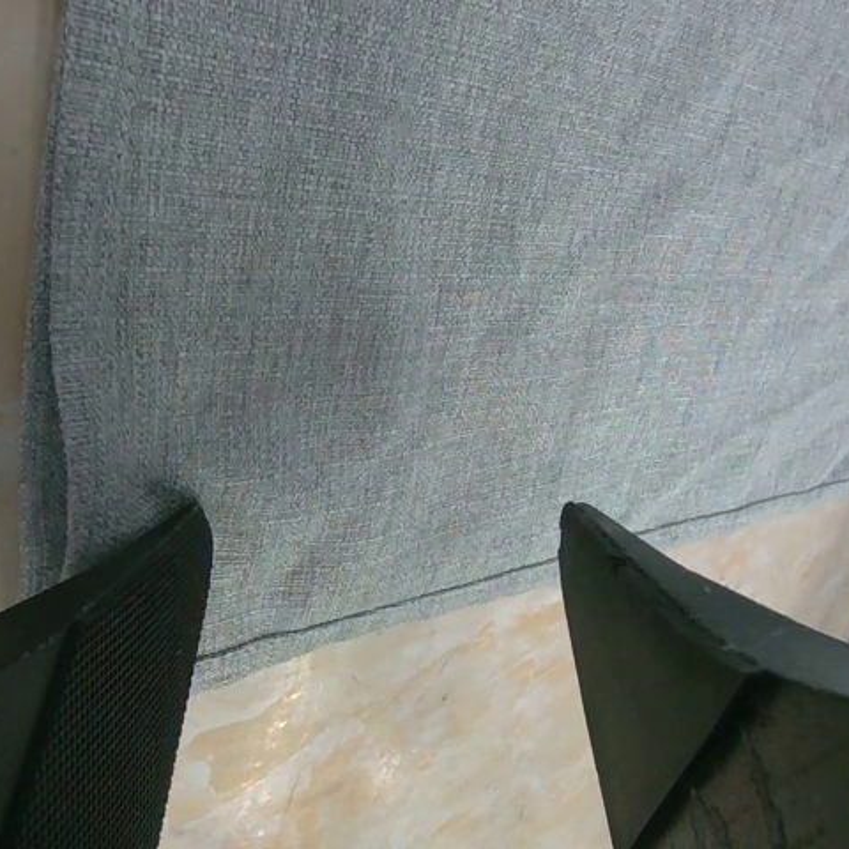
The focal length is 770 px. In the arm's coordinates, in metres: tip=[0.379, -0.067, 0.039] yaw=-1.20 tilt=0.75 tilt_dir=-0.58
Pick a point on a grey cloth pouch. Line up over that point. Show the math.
Grey cloth pouch: at (499, 257)
Spot straight below the gripper: (317, 473)
Offset right in the picture ≈ 0.048 m
Offset up in the picture ≈ 0.040 m
Picture right, in the arm's axes = (cos(yaw), sin(yaw)) = (cos(-1.20), sin(-1.20)) = (0.362, -0.932)
Picture up, in the arm's axes = (-sin(yaw), cos(yaw)) = (0.932, 0.362)
Move = offset right × picture right + offset up × picture up = 0.048 × (0.362, -0.932) + 0.040 × (0.932, 0.362) = (0.055, -0.030) m
New position = tip + move = (0.379, -0.067) + (0.055, -0.030) = (0.434, -0.097) m
Length of the move = √(0.055² + (-0.030)²) = 0.063 m
Lined up to begin with (within 0.02 m)? 0.063 ≥ 0.02, so no
